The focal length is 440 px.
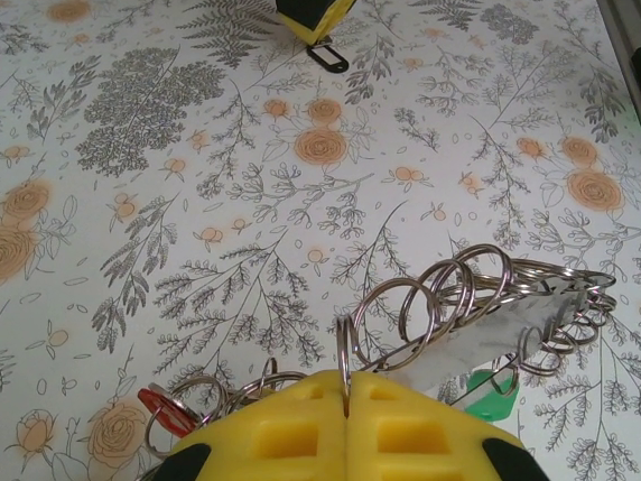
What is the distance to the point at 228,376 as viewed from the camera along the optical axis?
0.231 metres

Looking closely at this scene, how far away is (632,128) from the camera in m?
0.345

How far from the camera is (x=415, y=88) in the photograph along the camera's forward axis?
36.9 centimetres

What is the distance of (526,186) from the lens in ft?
1.010

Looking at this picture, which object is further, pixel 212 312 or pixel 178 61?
pixel 178 61

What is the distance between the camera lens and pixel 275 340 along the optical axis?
24.2 cm

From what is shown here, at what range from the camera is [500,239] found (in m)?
0.281

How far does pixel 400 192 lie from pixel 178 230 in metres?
0.150

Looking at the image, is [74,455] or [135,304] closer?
[74,455]

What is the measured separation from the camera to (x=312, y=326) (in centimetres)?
24.7

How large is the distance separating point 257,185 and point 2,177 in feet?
0.576

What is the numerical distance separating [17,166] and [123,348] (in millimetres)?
171

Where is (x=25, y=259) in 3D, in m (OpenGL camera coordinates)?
(-0.179, -0.012, -0.270)

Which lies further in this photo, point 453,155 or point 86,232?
point 453,155

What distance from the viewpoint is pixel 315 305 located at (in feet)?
0.834

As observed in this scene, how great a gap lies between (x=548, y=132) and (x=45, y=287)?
371mm

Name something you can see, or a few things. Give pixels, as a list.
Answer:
- keyring (446, 299)
- red-headed key (161, 406)
- green-headed key (492, 395)

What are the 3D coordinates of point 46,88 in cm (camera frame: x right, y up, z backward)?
(-22.5, 12.5, -36.2)
